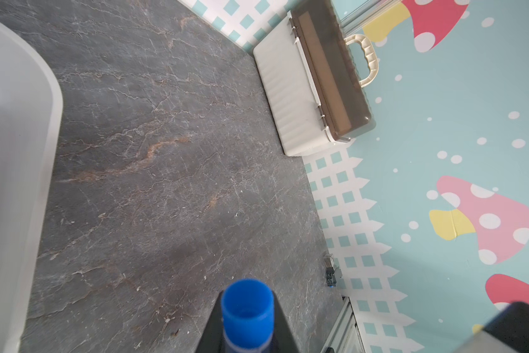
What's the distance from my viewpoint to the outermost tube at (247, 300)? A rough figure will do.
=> About 0.07 metres from the camera.
